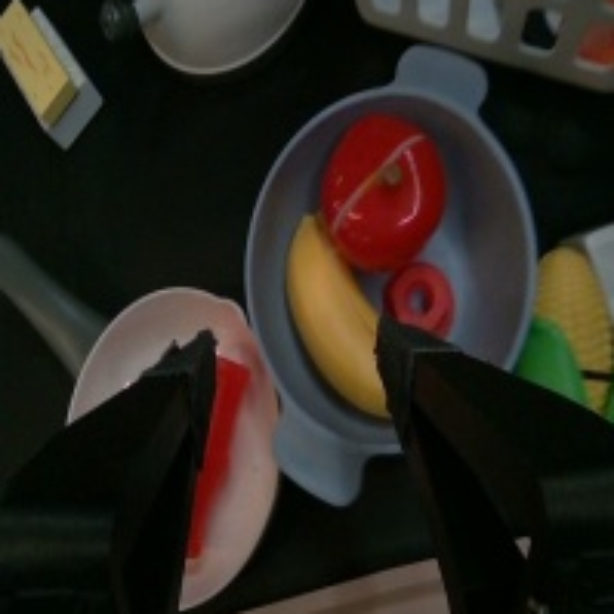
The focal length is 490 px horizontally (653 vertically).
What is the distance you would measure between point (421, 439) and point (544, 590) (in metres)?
0.049

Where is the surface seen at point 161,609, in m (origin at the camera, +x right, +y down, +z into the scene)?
(-0.030, 0.047, 0.100)

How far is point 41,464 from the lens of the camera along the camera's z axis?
0.258 ft

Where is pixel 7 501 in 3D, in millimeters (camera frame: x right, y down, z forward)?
(-45, 22, 70)

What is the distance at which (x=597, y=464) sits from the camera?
0.252 ft

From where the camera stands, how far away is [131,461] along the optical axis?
8.0 cm

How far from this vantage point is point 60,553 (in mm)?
68

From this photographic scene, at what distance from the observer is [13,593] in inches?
2.67

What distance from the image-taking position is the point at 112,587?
0.070m

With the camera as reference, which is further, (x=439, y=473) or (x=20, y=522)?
(x=439, y=473)

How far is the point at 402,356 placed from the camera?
127mm

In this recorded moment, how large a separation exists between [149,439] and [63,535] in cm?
2.1

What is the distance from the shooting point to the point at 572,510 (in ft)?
0.243
